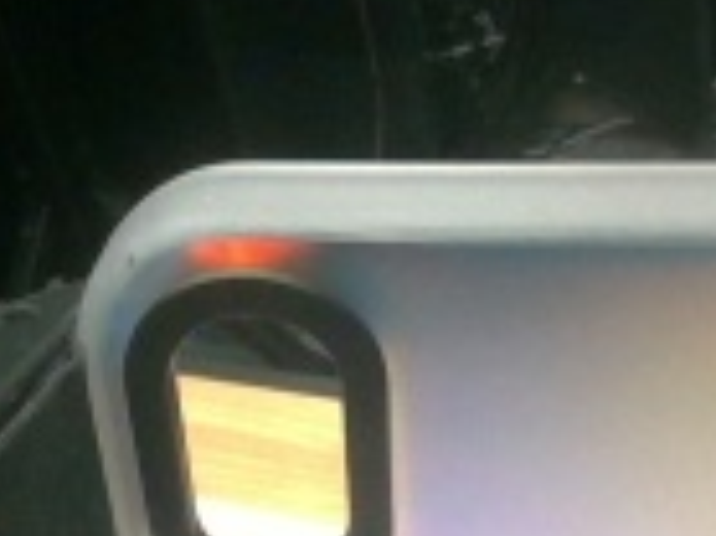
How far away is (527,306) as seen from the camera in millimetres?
71

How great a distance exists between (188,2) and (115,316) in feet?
4.57

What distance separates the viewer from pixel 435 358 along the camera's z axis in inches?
2.89

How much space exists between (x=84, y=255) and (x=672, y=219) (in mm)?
1629

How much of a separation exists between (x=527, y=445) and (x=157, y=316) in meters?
0.03

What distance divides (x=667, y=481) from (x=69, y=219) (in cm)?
160.1

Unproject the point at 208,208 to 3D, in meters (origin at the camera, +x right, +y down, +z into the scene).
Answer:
(-0.009, -0.004, 0.072)

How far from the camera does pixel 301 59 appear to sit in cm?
149.1

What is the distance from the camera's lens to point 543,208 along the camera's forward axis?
70mm

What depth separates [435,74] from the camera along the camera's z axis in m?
1.74

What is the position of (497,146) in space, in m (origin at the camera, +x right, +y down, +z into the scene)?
(0.249, -0.213, 1.963)

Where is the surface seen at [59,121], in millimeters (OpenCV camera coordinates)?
(-403, -201, 1567)

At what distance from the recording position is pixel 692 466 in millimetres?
76

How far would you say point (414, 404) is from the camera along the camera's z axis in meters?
0.07

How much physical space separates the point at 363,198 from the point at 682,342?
2.3cm

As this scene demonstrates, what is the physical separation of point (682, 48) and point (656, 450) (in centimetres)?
167.1

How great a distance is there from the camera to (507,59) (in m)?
1.96

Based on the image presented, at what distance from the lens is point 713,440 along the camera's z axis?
75mm
